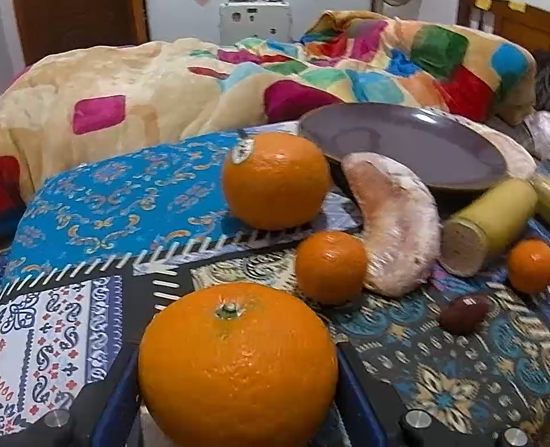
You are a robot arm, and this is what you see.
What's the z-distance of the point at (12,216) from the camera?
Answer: Approximately 484 mm
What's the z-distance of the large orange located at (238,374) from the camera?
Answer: Approximately 80 mm
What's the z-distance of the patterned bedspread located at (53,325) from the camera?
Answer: Approximately 153 mm
